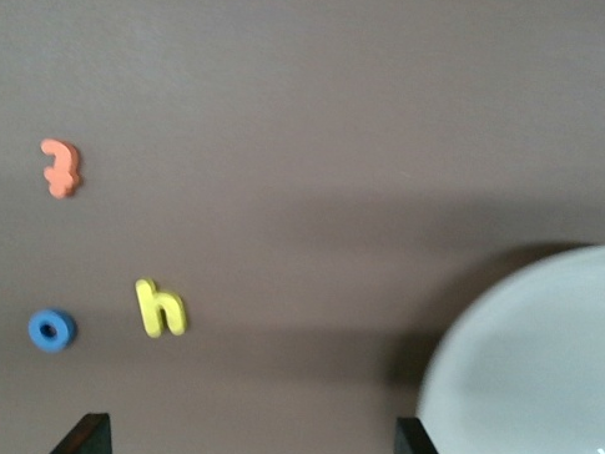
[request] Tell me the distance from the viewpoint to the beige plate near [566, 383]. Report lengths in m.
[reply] 0.280
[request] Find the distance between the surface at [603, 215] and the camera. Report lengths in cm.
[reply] 26.7
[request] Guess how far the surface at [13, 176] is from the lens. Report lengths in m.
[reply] 0.272
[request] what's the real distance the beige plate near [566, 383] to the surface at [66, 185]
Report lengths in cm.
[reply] 30.8
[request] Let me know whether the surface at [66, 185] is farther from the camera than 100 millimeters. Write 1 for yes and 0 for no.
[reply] 1
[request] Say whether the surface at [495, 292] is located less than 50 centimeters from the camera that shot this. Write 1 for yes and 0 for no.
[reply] 1
